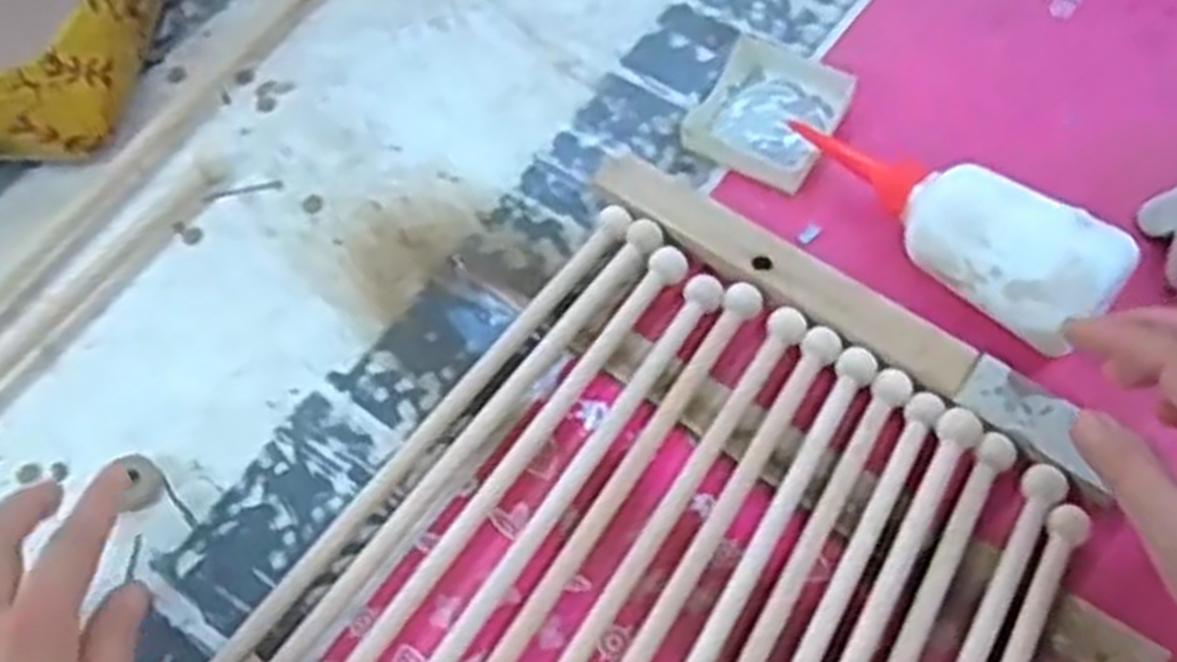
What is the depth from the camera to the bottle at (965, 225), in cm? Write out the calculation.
Edges: (795, 121), (1091, 317)
Physical size across the line of sight ≈ 17.4 cm
Apparent size = √((1091 − 795)² + (317 − 121)²) = 355 px
Focal length ≈ 1090 px
Distance from the camera = focal length × physical size / apparent size = 1090 × 17.4 / 355 = 53.4 cm
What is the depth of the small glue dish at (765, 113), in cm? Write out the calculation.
Edges: (686, 115), (809, 175)
Physical size across the line of sight ≈ 7.5 cm
Apparent size = √((809 − 686)² + (175 − 115)²) = 137 px
Distance from the camera = focal length × physical size / apparent size = 1090 × 7.5 / 137 = 59.7 cm
